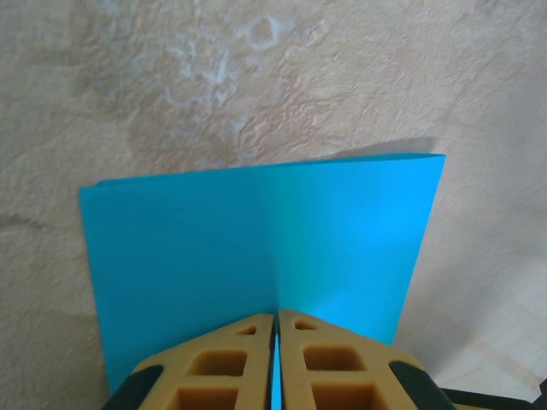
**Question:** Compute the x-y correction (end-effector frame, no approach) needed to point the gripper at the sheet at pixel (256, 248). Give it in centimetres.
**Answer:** left by 0.4, up by 2.7

